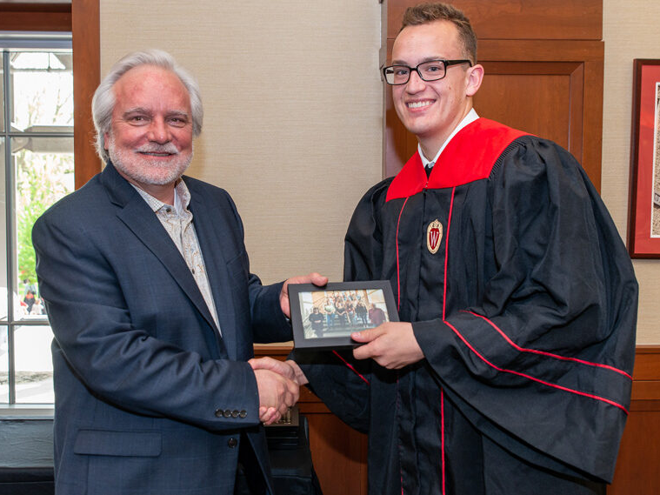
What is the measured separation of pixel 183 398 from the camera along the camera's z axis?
4.96 ft

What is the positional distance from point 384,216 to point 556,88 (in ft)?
4.04

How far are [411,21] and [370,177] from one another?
1.10m

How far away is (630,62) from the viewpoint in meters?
2.77

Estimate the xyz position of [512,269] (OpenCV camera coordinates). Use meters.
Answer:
(0.50, 0.06, 1.55)

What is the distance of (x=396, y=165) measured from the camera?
265 centimetres

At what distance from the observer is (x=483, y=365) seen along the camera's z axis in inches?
59.9

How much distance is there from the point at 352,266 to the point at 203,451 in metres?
0.83

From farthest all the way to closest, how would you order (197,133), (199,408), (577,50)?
(577,50) → (197,133) → (199,408)

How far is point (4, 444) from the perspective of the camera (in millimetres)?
2308

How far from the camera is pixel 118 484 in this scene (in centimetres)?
150

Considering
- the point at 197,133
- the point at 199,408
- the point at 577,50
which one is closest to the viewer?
the point at 199,408

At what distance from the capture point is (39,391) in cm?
307

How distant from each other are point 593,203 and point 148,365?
135 centimetres

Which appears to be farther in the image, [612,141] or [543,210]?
[612,141]

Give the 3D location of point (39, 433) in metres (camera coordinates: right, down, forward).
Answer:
(-1.26, 0.81, 2.43)

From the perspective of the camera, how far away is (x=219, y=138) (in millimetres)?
2729

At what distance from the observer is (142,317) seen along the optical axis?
1.58 metres

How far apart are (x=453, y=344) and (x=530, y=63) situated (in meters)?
1.61

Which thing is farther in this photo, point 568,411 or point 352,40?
point 352,40

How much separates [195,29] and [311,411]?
6.37ft

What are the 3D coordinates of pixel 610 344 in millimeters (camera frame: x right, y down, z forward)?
(784, 272, 1593)

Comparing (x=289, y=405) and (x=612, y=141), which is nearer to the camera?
(x=289, y=405)
